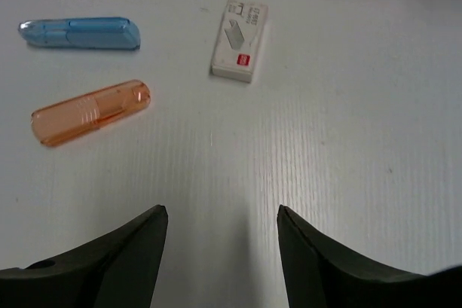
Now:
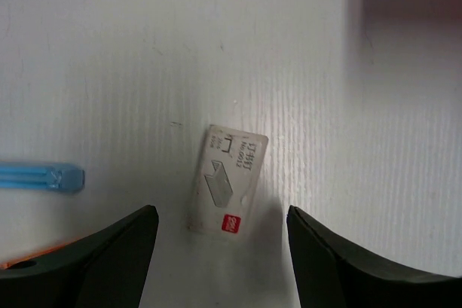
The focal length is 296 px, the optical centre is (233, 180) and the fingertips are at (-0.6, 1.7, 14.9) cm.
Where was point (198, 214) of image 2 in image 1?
[220, 54]
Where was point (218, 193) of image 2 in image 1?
[234, 41]
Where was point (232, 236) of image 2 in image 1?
[244, 69]
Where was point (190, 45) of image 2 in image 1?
out of view
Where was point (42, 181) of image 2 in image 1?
[108, 38]
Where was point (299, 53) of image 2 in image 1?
out of view
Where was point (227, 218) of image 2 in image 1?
[241, 56]
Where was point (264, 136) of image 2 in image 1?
[265, 5]
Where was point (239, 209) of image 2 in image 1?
[249, 51]
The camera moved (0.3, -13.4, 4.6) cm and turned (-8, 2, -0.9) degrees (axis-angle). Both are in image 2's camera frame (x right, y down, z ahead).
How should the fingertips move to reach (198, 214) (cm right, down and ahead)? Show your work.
In image 1: (220, 54)
Lens distortion: small
Without the rotation = (220, 54) rotated by (8, -2, 0.9) degrees = (211, 1)
Parallax in y = 1 - 214 = -213 px
Pixels from centre = 1 - 180 = -179 px
Depth = (focal length * move down - pixels from centre * move ahead) / parallax = (296 * (-13.4) - (-179) * 4.6) / (-213) = (-3966.4 - (-823.4)) / (-213) = -3143 / (-213) = 14.8 cm
Right of the camera = (x - centre x) * depth / focal length = (198 - 233) * 14.8 / 296 = -1.8 cm
Down from the camera = (y - centre y) * depth / focal length = (214 - 180) * 14.8 / 296 = 1.7 cm
Offset = (right, down, depth) - fingertips = (-1.8, 1.7, 14.8) - (-0.6, 1.7, 14.9) = (-1.2, 0.0, -0.1) cm
Between the fingers? yes
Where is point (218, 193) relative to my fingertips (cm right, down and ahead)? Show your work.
In image 1: (234, 41)
Lens distortion: small
Without the rotation = (234, 41) rotated by (8, -2, 0.9) degrees = (226, -13)
Parallax in y = -13 - 193 = -206 px
Pixels from centre = -13 - 180 = -193 px
Depth = (focal length * move down - pixels from centre * move ahead) / parallax = (296 * (-13.4) - (-193) * 4.6) / (-206) = (-3966.4 - (-887.8)) / (-206) = -3078.6 / (-206) = 14.9 cm
Right of the camera = (x - centre x) * depth / focal length = (218 - 233) * 14.9 / 296 = -0.8 cm
Down from the camera = (y - centre y) * depth / focal length = (193 - 180) * 14.9 / 296 = 0.7 cm
Offset = (right, down, depth) - fingertips = (-0.8, 0.7, 14.9) - (-0.6, 1.7, 14.9) = (-0.2, -1.0, 0.0) cm
Between the fingers? maybe
